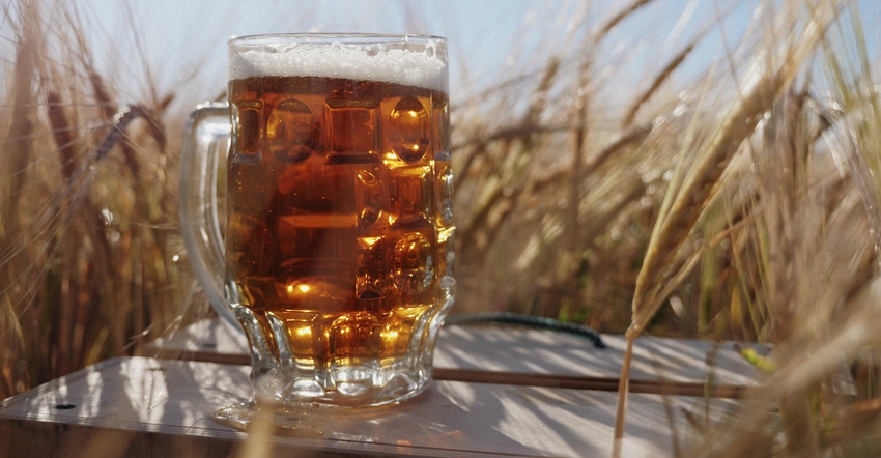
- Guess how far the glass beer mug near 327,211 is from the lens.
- Approximately 52.6 centimetres
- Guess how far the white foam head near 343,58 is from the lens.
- Approximately 52.4 centimetres
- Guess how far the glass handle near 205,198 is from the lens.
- Approximately 59.9 centimetres
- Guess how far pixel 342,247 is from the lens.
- Approximately 52.8 centimetres
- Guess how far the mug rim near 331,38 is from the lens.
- Approximately 52.7 centimetres
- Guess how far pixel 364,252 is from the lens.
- Approximately 53.1 centimetres
